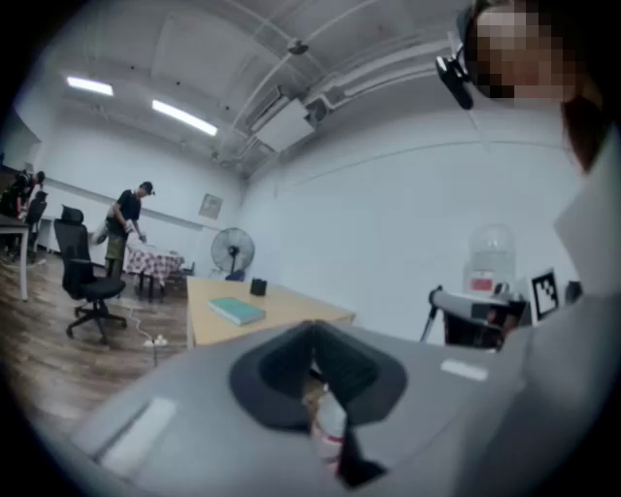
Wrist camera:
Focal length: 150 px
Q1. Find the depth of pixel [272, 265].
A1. 75.2 in.

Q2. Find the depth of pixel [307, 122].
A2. 62.0 in.

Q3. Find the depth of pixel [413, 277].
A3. 33.6 in.

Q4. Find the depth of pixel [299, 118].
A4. 60.0 in.

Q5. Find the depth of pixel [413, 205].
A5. 36.7 in.

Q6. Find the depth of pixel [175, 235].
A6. 99.1 in.

